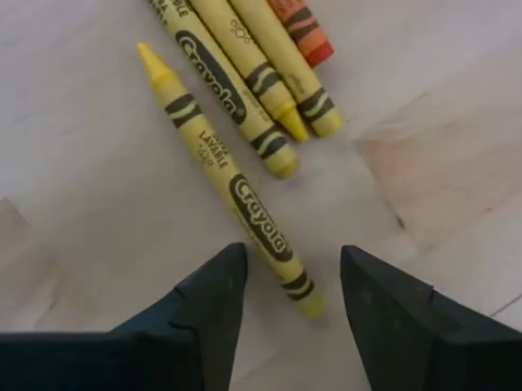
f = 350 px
To drag the yellow crayon at (174, 98) away from the centre of the photo, which way should it be pulled, left or right? Answer: left
Suppose each object is pasted where the other one was. Is the yellow crayon at (174, 98) now to the right or left of the orange crayon at (307, 33)? Answer: right
